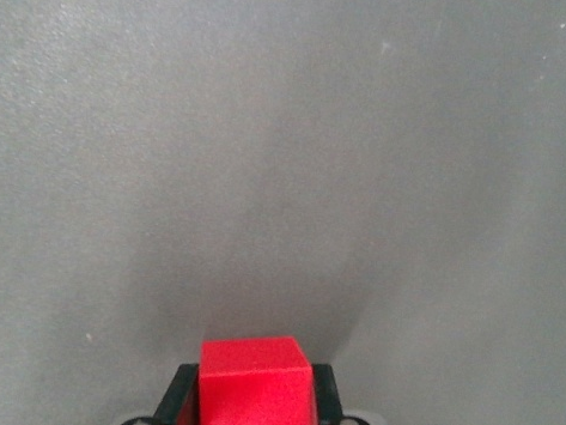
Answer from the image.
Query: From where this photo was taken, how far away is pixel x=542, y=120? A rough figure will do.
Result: Depth: 20 cm.
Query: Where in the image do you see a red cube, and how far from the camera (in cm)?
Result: x=255, y=410, 14 cm
